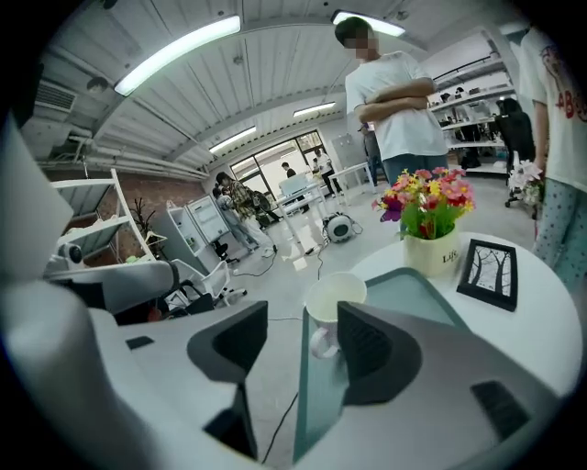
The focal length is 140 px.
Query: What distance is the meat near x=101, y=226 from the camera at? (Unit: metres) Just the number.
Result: meat not visible
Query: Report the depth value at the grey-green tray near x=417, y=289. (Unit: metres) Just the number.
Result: 0.19
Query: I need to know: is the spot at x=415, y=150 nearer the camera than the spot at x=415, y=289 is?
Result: no
